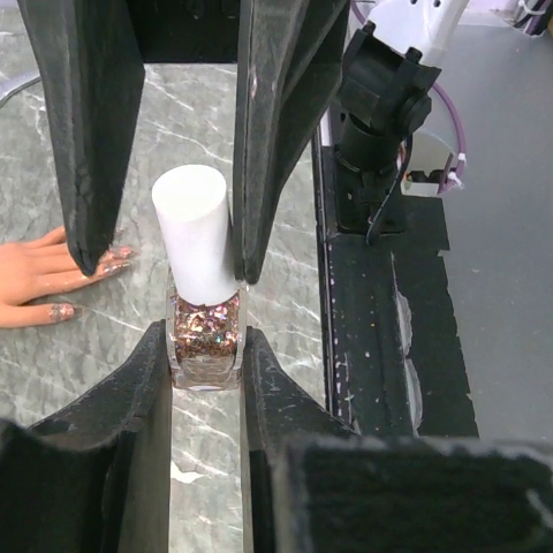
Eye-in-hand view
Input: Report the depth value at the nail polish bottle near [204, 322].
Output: 0.121 metres
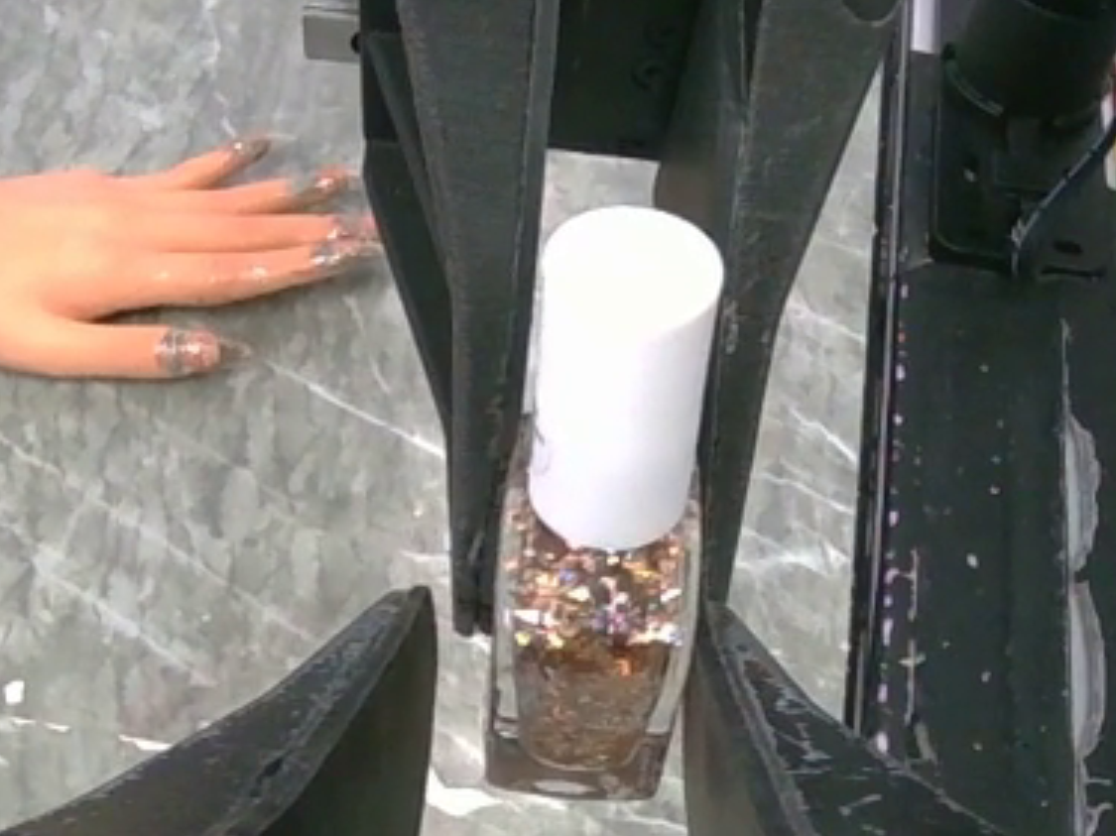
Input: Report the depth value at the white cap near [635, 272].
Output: 0.108 metres
